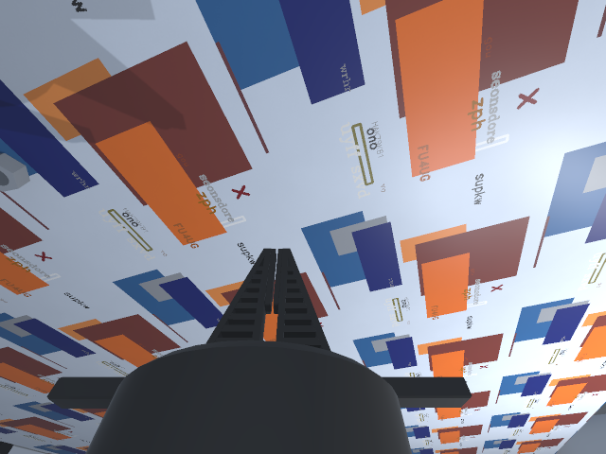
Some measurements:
if the hand moves 10 centimetres straight ahead, does it still fall short of the spot at pixel 288,56
Yes or no? no
Which of the nut @ 12,172 or the spot at pixel 325,195 is nearest the gripper's fingertips? spot at pixel 325,195
Along the approach axis only, how far from the fingertips to the spot at pixel 182,51 (cm)? Leave out the unit. 6.2
What lateral offset separates the spot at pixel 182,51 from the gripper's fingertips (cm)? Leave out the unit. Use signs: + is left. 4.6
Measure the sideways offset of the spot at pixel 288,56 from the jaws. (in cm) Leave out the unit. Count left as positive. -0.6
